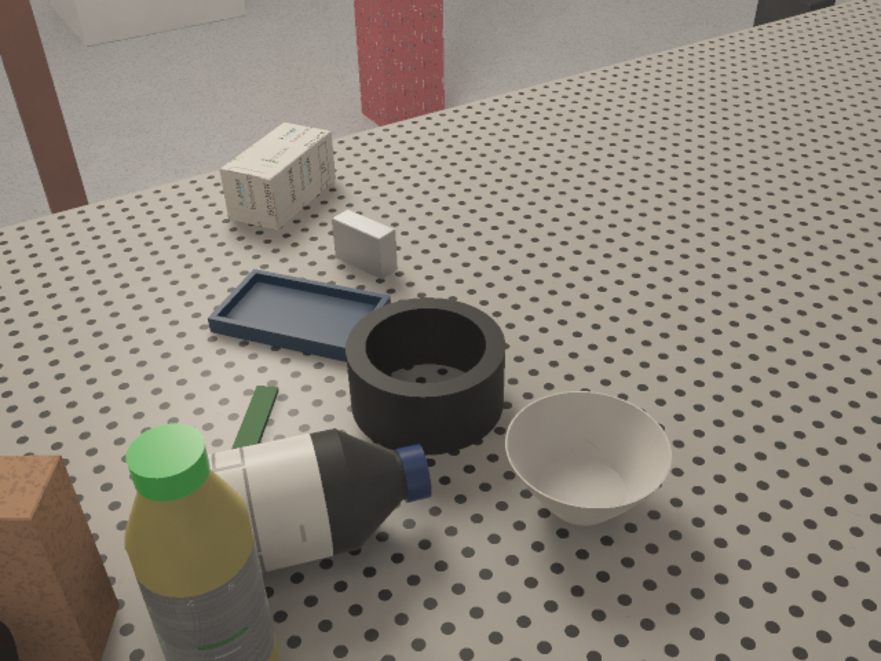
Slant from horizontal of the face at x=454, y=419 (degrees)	90
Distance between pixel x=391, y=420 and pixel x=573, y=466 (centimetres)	11.2
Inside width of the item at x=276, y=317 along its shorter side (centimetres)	5.9
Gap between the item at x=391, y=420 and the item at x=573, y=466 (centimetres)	3.0
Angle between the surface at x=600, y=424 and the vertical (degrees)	30
